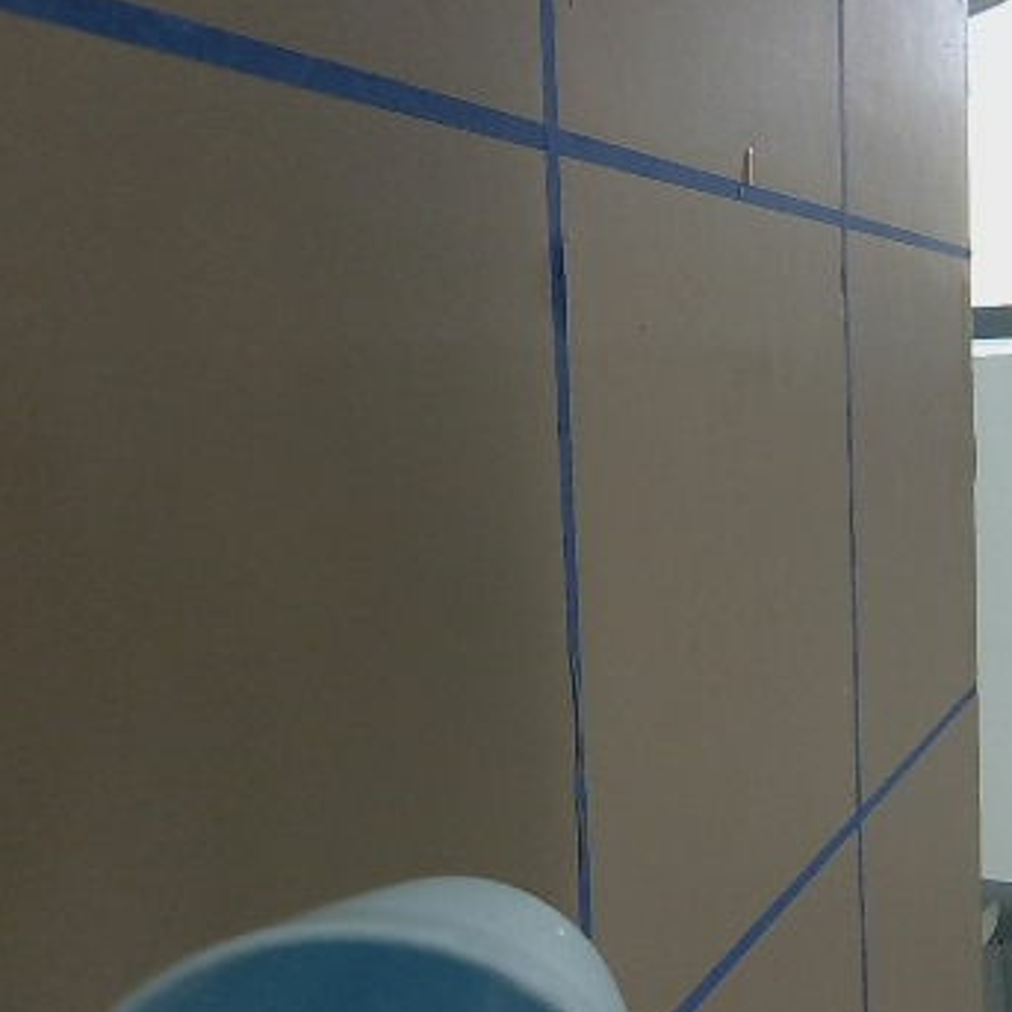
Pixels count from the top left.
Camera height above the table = 25.0 centimetres
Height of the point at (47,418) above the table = 0.0 centimetres
